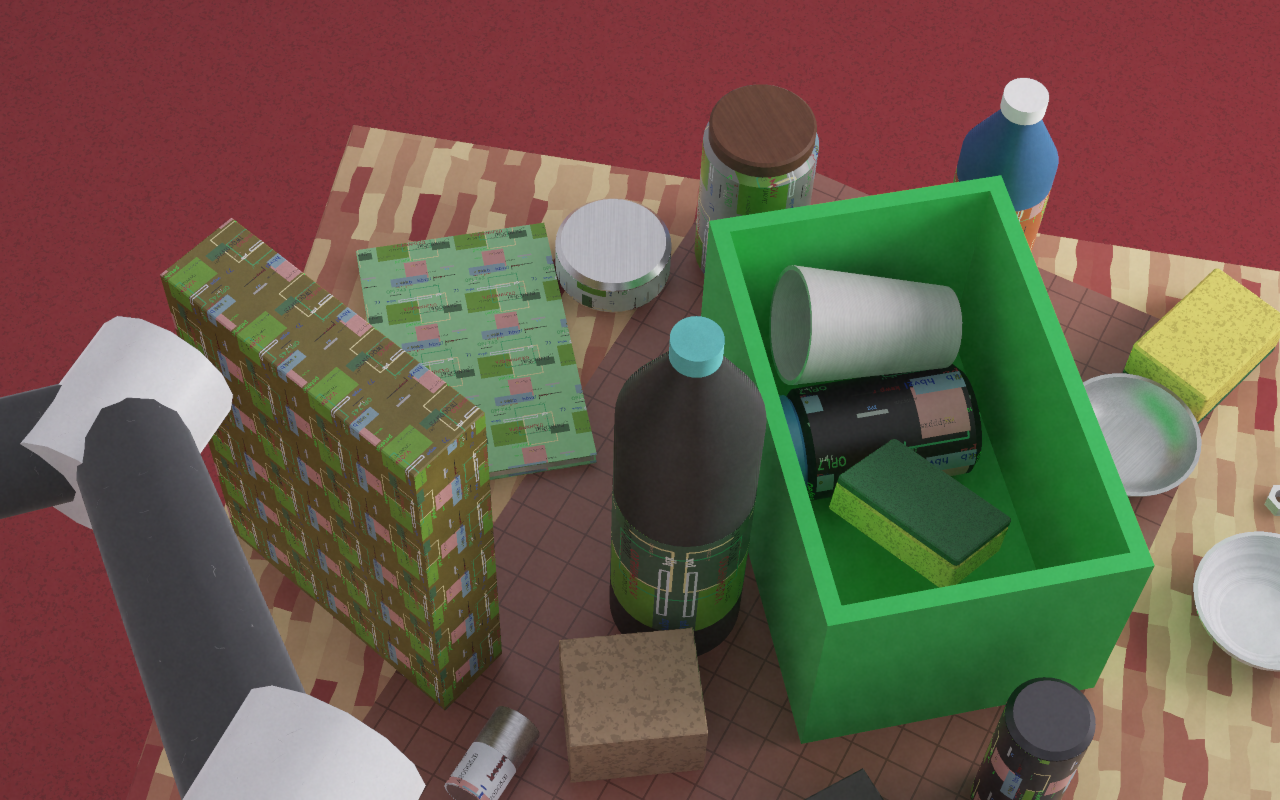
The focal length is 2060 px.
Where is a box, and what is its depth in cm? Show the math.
Position in the image: (632, 705)
Endpoints: (626, 634), (640, 775)
Size in pixels = sqrt((640 - 626)^2 + (775 - 634)^2) = 142 px
Real size ≈ 9.0 cm
Depth = focal length * real size / size in pixels = 2060 * 9.0 / 142 = 130.6 cm
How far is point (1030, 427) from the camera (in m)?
1.364
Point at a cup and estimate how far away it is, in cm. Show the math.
Position in the image: (859, 325)
Endpoints: (865, 275), (865, 376)
Size in pixels = 376 - 275 = 101 px
Real size ≈ 6.7 cm
Depth = focal length * real size / size in pixels = 2060 * 6.7 / 101 = 136.7 cm
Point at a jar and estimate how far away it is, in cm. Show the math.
Position in the image: (755, 157)
Endpoints: (700, 176), (812, 185)
Size in pixels = sqrt((812 - 700)^2 + (185 - 176)^2) = 112 px
Real size ≈ 7.9 cm
Depth = focal length * real size / size in pixels = 2060 * 7.9 / 112 = 145.3 cm
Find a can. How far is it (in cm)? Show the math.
Position in the image: (613, 255)
Endpoints: (555, 255), (670, 255)
Size in pixels = 670 - 555 = 115 px
Real size ≈ 8.4 cm
Depth = focal length * real size / size in pixels = 2060 * 8.4 / 115 = 150.5 cm
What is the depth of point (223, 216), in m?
2.738
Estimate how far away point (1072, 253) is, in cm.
155.2
